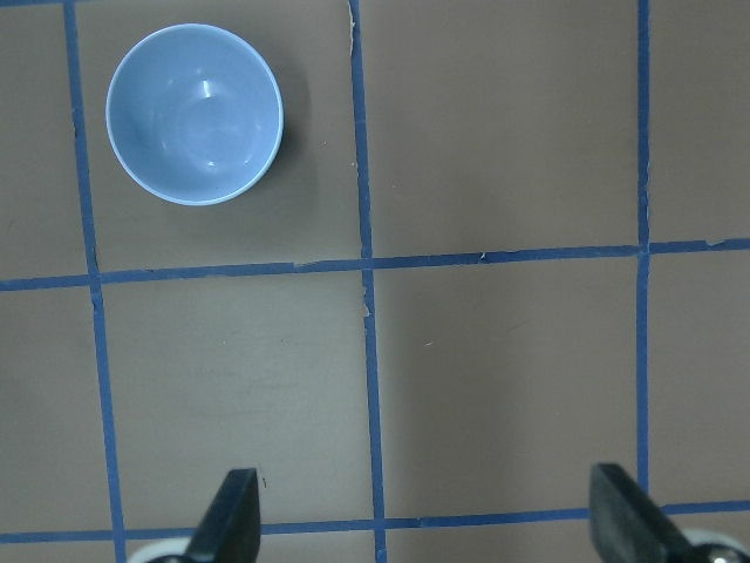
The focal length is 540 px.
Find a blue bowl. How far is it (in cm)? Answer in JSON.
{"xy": [195, 114], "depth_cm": 45.7}
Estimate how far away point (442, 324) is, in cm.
48.2
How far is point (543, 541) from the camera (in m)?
0.500
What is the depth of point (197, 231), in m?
0.477
